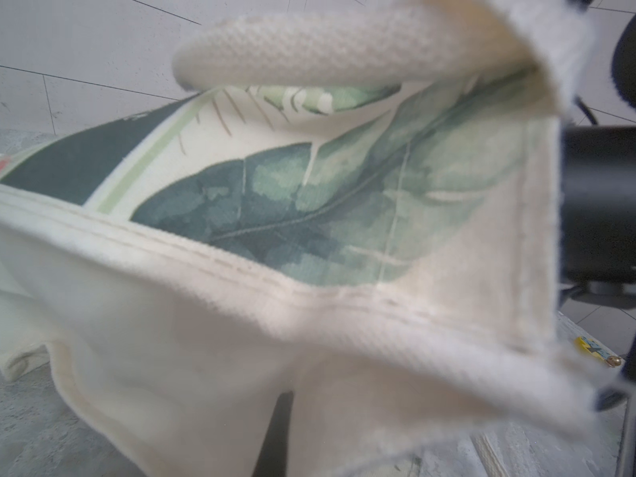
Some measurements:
what's the real distance the surface at x=243, y=176 to the surface at x=349, y=16
Options: 0.094 metres | 0.046 metres
Answer: 0.046 metres
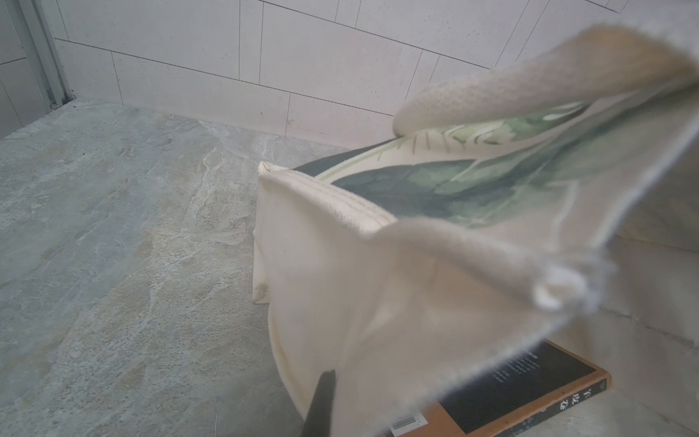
what's the real distance the surface at x=70, y=341 to the surface at x=225, y=60
Options: 0.473 metres | 0.292 metres
Answer: 0.473 metres
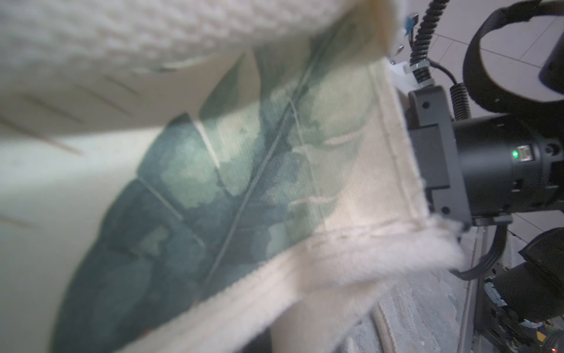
what's the real distance the surface at x=505, y=298 to the surface at x=245, y=106
Options: 0.447 metres | 0.300 metres
Answer: 0.447 metres
